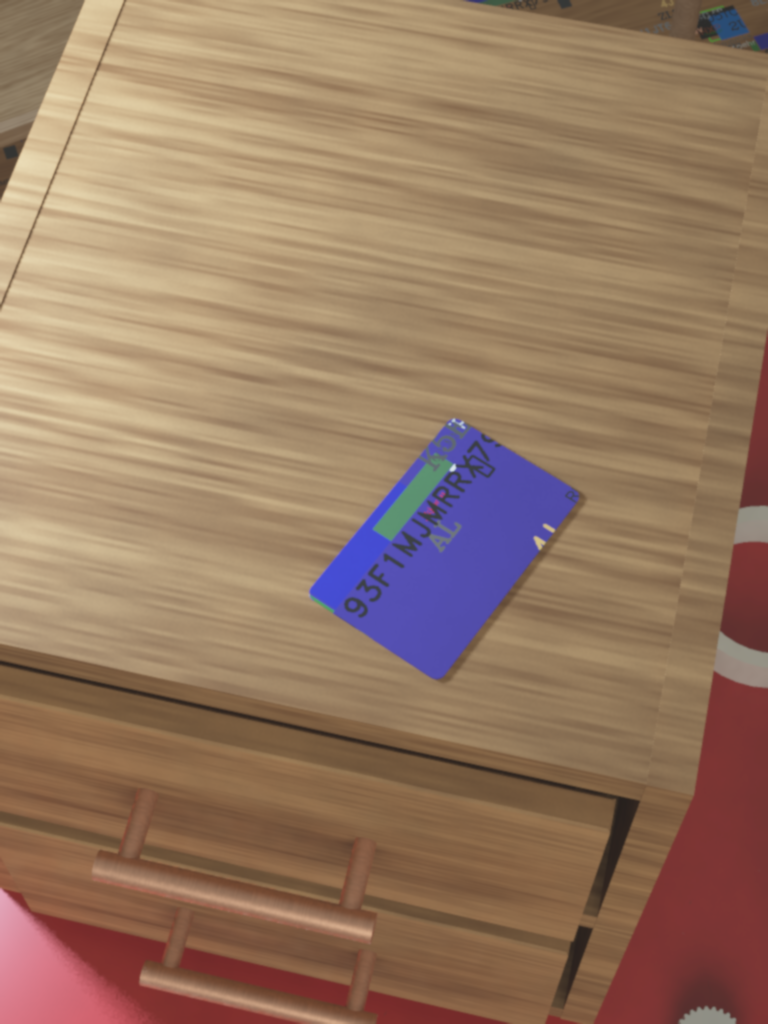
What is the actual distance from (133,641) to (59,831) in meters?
0.171

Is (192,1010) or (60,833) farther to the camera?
(192,1010)

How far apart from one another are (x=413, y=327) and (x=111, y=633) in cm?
15.8

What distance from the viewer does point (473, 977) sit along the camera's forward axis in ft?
2.538

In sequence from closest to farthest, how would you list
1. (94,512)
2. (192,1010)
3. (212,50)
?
(94,512), (212,50), (192,1010)

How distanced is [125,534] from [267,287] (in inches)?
4.40

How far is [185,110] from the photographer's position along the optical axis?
2.317 ft

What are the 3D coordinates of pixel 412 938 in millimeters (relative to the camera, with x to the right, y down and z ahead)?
(12, 174, 743)

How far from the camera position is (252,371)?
648 millimetres

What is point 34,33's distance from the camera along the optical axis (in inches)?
66.19

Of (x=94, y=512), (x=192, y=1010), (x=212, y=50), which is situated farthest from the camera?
(x=192, y=1010)

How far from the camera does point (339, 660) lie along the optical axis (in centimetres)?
59.5

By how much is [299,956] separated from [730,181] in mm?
383

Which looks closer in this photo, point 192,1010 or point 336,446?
point 336,446

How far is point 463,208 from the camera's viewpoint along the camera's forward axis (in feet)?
2.243

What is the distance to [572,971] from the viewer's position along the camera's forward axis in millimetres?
817

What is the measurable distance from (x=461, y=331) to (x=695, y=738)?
0.565 ft

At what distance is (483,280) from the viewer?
0.668 m

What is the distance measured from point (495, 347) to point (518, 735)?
149 millimetres

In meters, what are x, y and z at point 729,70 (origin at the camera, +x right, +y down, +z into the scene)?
(0.136, -0.174, 0.717)

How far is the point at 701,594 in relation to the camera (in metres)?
0.606

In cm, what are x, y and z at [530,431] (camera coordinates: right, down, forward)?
(5.1, -2.8, 63.7)
